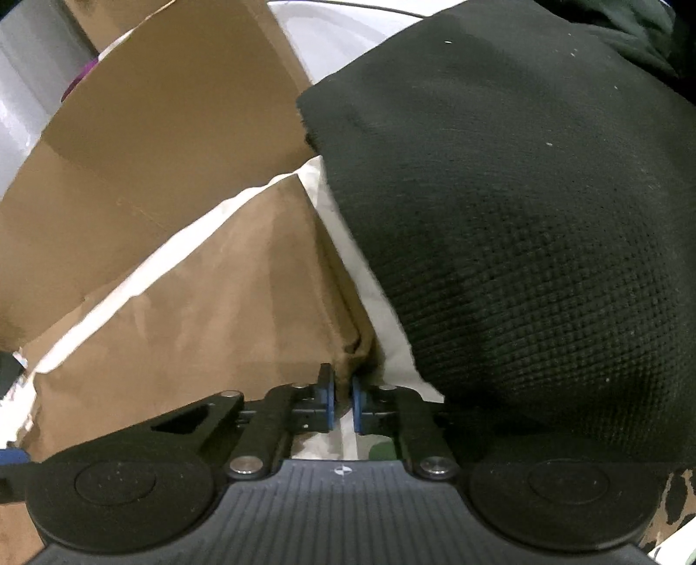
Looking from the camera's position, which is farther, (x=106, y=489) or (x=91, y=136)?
(x=91, y=136)

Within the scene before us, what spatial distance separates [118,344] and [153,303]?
55 millimetres

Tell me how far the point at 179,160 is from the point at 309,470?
0.970 feet

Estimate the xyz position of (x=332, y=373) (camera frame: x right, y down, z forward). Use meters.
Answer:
(-0.003, 0.032, 0.123)

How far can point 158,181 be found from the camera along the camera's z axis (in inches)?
10.46

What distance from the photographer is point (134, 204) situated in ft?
0.910

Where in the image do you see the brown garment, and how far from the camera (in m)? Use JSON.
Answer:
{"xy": [196, 313], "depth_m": 0.216}

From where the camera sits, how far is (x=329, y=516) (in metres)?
0.043

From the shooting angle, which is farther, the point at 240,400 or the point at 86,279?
the point at 86,279

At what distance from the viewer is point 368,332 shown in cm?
15.5

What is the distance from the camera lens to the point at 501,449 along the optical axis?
0.182ft

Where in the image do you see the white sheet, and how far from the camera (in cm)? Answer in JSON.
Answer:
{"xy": [374, 304], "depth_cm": 16.4}

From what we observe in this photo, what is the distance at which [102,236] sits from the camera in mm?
294

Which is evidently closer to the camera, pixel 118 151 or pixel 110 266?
pixel 118 151

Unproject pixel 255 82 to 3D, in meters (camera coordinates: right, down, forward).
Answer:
(-0.072, -0.175, 0.218)

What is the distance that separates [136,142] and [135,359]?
0.195m

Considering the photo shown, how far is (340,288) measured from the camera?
0.575ft

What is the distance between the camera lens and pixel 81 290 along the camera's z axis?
343mm

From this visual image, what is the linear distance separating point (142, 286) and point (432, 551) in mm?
322
